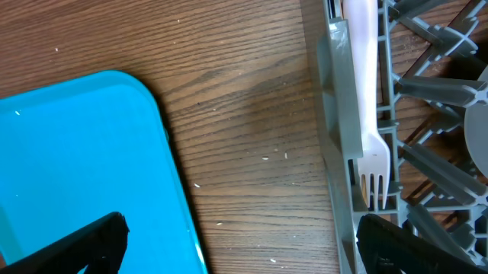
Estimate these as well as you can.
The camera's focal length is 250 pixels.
The alignment correction needed for the white fork at (361,41) in the tool frame is 82 mm right and 60 mm up.
The white fork at (361,41) lies ahead of the gripper tips, along the gripper axis, by 110 mm.
